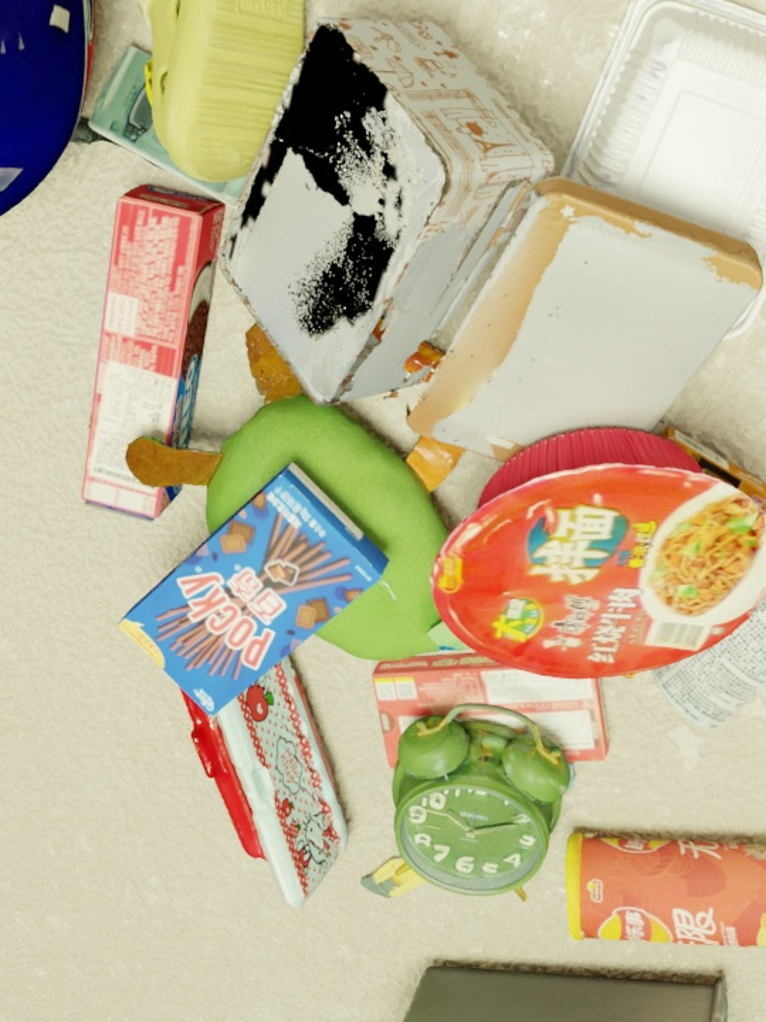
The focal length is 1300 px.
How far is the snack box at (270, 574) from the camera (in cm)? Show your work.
Edges: (168, 676), (345, 513)
Actual size across the line of sight ≈ 14.6 cm
Size in the image = √((345 - 168)² + (676 - 513)²) = 241 px
Distance from the camera = focal length · actual size / size in the image = 1300 · 14.6 / 241 = 78.8 cm
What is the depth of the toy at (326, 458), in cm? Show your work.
Edges: (128, 447), (462, 648)
Actual size across the line of sight ≈ 24.7 cm
Size in the image = √((462 - 128)² + (648 - 447)²) = 390 px
Distance from the camera = focal length · actual size / size in the image = 1300 · 24.7 / 390 = 82.3 cm
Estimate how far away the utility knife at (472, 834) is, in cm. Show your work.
Edges: (363, 884), (558, 804)
Actual size across the line of sight ≈ 15.2 cm
Size in the image = √((558 - 363)² + (884 - 804)²) = 211 px
Distance from the camera = focal length · actual size / size in the image = 1300 · 15.2 / 211 = 93.6 cm
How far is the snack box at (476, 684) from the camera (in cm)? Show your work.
Edges: (377, 711), (602, 705)
Actual size across the line of sight ≈ 15.4 cm
Size in the image = √((602 - 377)² + (711 - 705)²) = 225 px
Distance from the camera = focal length · actual size / size in the image = 1300 · 15.4 / 225 = 89.0 cm
